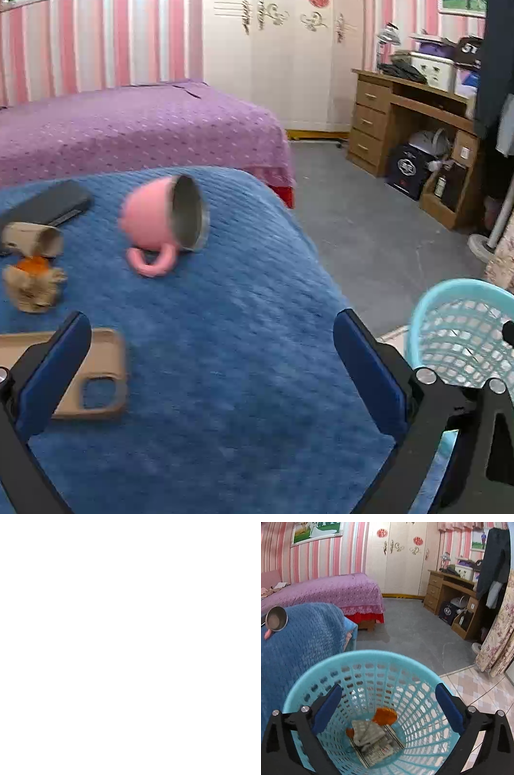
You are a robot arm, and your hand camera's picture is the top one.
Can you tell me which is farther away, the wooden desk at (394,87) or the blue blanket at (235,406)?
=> It's the wooden desk.
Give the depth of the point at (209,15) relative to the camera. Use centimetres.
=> It's 167.2 centimetres away.
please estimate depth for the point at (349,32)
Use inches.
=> Roughly 82.2 inches from the viewpoint.
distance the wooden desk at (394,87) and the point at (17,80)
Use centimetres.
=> Roughly 318.3 centimetres in a straight line.
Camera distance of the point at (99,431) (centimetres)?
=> I'd estimate 14.6 centimetres.
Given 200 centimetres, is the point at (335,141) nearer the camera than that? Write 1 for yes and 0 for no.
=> 0
